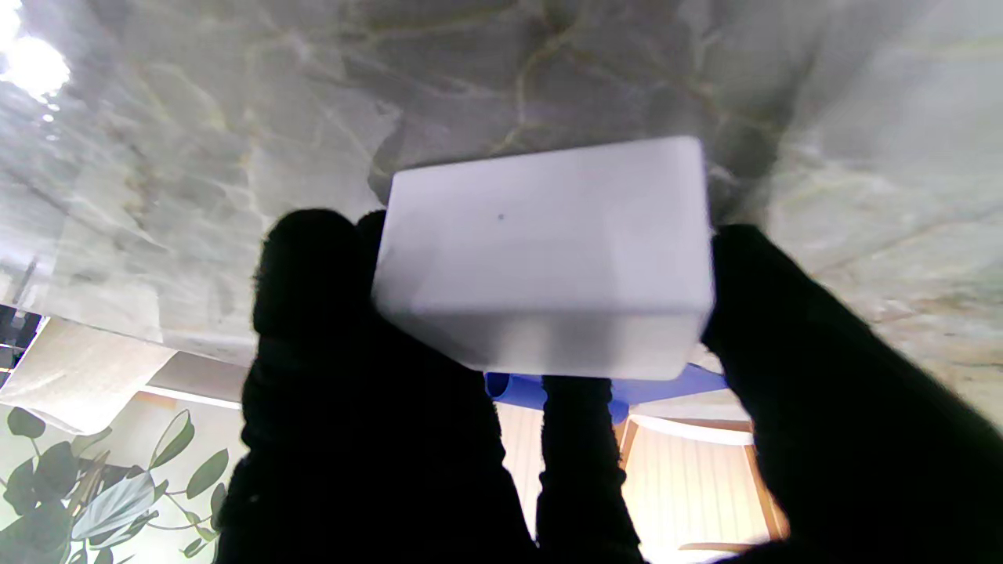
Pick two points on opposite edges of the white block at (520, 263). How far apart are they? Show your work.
Actual size ≈ 5.4 cm
Opposite edges: (377, 269), (710, 256)
Size in pixels = sqrt((710 - 377)^2 + (269 - 256)^2) = 333 px
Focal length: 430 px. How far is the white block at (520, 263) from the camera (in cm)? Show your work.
Depth = focal length * actual size / size in pixels = 430 * 5.4 / 333 = 7.0 cm
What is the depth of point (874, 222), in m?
0.08
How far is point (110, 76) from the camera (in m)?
0.07
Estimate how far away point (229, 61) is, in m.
0.07
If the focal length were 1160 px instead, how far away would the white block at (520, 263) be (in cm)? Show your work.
Depth = focal length * actual size / size in pixels = 1160 * 5.4 / 333 = 18.8 cm
